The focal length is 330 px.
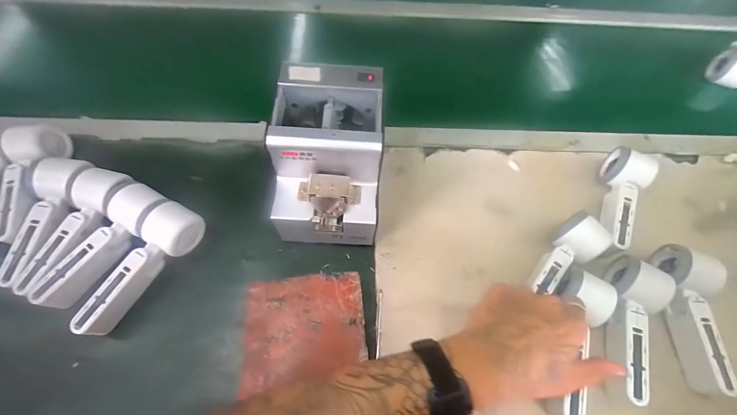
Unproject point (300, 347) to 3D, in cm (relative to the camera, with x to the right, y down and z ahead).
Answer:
(-7.2, 14.8, 34.6)

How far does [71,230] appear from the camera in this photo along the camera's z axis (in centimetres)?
37.7

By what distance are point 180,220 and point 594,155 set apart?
60.7 centimetres

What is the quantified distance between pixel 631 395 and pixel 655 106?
1.350 m

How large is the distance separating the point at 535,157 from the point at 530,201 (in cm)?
8.3

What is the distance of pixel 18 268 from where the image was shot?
1.156ft

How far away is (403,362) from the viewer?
27.8 centimetres

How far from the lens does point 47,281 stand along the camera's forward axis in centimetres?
35.5

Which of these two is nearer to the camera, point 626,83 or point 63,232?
point 63,232

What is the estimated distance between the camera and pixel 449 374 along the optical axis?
0.267 meters

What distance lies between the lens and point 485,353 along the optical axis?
27.9 centimetres

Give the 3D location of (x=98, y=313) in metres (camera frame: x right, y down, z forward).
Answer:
(-0.289, 0.113, 0.349)

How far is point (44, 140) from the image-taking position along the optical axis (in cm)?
40.8

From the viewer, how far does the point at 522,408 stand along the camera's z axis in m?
0.357

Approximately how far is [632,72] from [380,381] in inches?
62.22

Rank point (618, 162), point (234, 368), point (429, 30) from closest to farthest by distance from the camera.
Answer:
point (234, 368) → point (618, 162) → point (429, 30)

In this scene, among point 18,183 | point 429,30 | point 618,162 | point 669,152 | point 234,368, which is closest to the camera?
point 234,368

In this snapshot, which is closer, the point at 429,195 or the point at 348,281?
the point at 348,281

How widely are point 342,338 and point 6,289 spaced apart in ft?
1.222

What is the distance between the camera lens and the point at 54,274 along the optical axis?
1.170 feet

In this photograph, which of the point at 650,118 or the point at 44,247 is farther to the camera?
the point at 650,118

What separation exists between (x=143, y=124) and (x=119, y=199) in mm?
218

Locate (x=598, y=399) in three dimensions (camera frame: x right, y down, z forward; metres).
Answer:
(0.258, 0.215, 0.367)
